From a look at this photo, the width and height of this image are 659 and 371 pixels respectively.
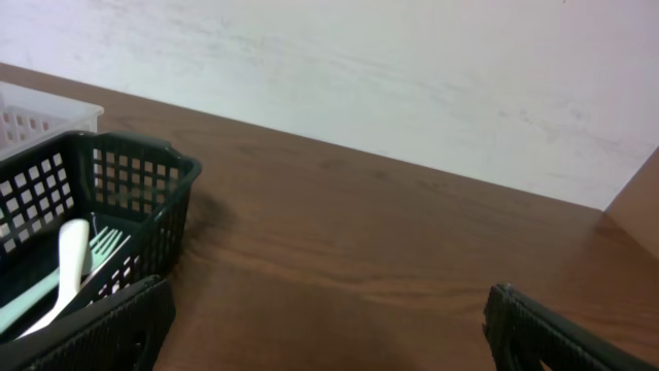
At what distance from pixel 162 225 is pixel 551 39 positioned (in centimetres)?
57.4

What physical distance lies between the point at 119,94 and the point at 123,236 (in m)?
0.39

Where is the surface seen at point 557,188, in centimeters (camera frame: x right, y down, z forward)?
(42.7, 0.7, 61.2)

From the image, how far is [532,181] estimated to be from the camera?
610 mm

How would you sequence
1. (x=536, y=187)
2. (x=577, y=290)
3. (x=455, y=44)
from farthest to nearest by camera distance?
(x=536, y=187)
(x=455, y=44)
(x=577, y=290)

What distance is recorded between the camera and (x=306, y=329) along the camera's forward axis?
28.1 cm

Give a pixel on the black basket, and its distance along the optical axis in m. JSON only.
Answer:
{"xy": [113, 170], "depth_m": 0.320}

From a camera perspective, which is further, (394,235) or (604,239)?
(604,239)

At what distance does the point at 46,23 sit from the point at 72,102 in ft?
1.16

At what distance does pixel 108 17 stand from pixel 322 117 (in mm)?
379

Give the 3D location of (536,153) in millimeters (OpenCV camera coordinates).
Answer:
(368, -54, 580)

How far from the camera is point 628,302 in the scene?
1.353 ft

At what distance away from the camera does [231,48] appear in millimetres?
537

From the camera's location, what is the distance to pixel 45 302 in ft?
0.80

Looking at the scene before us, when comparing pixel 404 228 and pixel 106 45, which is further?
pixel 106 45

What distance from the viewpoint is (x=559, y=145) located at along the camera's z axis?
57.1 centimetres

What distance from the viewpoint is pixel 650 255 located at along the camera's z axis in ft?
1.74

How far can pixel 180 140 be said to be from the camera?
495 mm
